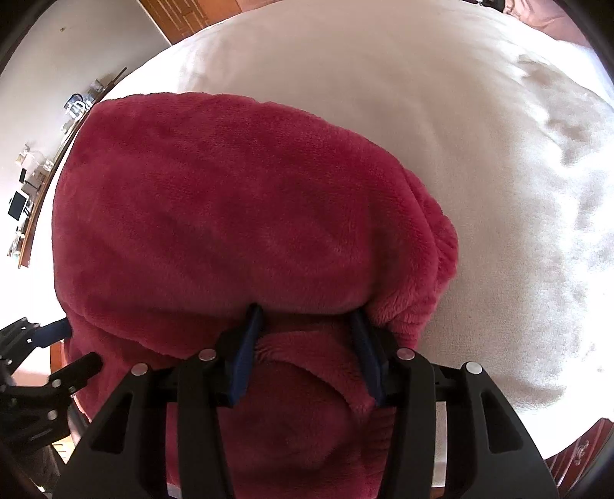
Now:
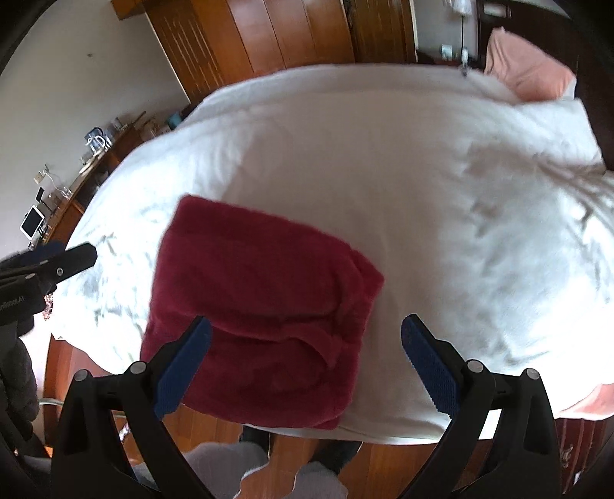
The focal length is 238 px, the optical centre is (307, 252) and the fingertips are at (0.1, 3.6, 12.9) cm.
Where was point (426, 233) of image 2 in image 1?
[496, 140]
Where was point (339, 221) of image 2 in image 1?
[347, 113]
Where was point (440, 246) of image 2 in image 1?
[518, 166]
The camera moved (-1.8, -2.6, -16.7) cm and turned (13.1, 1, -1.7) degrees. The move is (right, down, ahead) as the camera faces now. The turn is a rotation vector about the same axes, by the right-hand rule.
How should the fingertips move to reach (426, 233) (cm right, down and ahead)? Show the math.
In image 1: (496, 140)
Lens distortion: too large to triangulate
Estimated depth ≈ 32.2 cm
Right of the camera ≈ 17.7 cm
Down from the camera ≈ -2.9 cm
Offset = (right, down, depth) − fingertips = (17.7, -2.9, 32.2) − (0.1, 3.6, 12.9) = (17.6, -6.5, 19.3) cm
Between the fingers? no
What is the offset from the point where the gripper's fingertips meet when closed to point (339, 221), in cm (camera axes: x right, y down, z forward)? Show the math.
In image 1: (347, 113)
Lens distortion: too large to triangulate
Estimated depth ≈ 35.6 cm
Right of the camera = (x − centre x) × depth / focal length = (339 − 307) × 35.6 / 238 = 4.8 cm
Down from the camera = (y − centre y) × depth / focal length = (221 − 252) × 35.6 / 238 = -4.6 cm
Offset = (right, down, depth) − fingertips = (4.8, -4.6, 35.6) − (0.1, 3.6, 12.9) = (4.7, -8.2, 22.7) cm
Between the fingers? no
